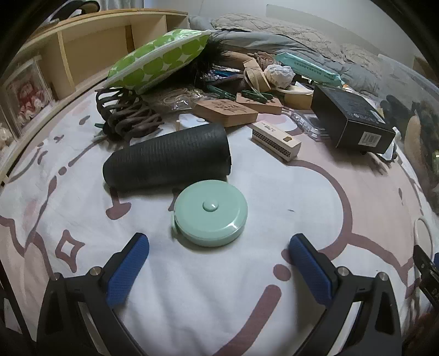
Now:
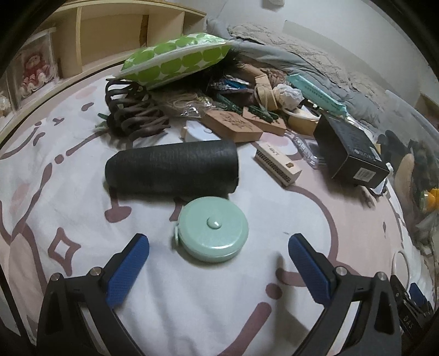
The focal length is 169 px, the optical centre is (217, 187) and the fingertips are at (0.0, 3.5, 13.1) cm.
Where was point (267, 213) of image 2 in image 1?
[268, 191]
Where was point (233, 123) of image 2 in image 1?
[225, 109]
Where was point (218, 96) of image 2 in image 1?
[209, 87]
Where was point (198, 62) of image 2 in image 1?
[179, 57]
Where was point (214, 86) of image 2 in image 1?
[204, 78]
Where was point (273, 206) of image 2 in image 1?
[275, 183]
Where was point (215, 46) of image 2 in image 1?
[192, 39]
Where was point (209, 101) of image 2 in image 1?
[200, 93]
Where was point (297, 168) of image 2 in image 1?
[295, 140]
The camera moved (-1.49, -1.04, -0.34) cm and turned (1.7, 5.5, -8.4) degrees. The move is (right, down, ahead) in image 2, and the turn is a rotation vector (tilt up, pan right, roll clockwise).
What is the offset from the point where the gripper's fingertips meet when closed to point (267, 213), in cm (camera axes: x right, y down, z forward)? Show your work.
Same point in image 1: (268, 191)
Lens distortion: small
Without the rotation = (268, 191) rotated by (-1.7, -5.5, 8.4) degrees = (249, 202)
Parallax in x = 249 - 267 = -18 px
Pixels from centre = 249 - 217 = 32 px
Depth = (focal length * move right - pixels from centre * move ahead) / parallax = (169 * (-1.49) - 32 * (-0.34)) / (-18) = (-251.81 - (-10.88)) / (-18) = -240.93 / (-18) = 13.4 cm
Right of the camera = (x - centre x) * depth / focal length = (267 - 217) * 13.4 / 169 = 4.0 cm
Down from the camera = (y - centre y) * depth / focal length = (213 - 187) * 13.4 / 169 = 2.1 cm
Offset = (right, down, depth) - fingertips = (4.0, 2.1, 13.4) - (0.0, 3.5, 13.1) = (4.0, -1.4, 0.3) cm
If I closed now, would that point be between the fingertips? maybe
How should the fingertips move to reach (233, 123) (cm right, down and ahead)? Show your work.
Same point in image 1: (225, 109)
Lens distortion: small
Without the rotation = (225, 109) rotated by (-1.7, -5.5, 8.4) degrees = (220, 116)
Parallax in x = 220 - 233 = -13 px
Pixels from centre = 220 - 217 = 3 px
Depth = (focal length * move right - pixels from centre * move ahead) / parallax = (169 * (-1.49) - 3 * (-0.34)) / (-13) = (-251.81 - (-1.02)) / (-13) = -250.79 / (-13) = 19.3 cm
Right of the camera ≈ 1.9 cm
Down from the camera ≈ -7.7 cm
Offset = (right, down, depth) - fingertips = (1.9, -7.7, 19.3) - (0.0, 3.5, 13.1) = (1.9, -11.2, 6.2) cm
If I closed now, would that point be between the fingertips? no
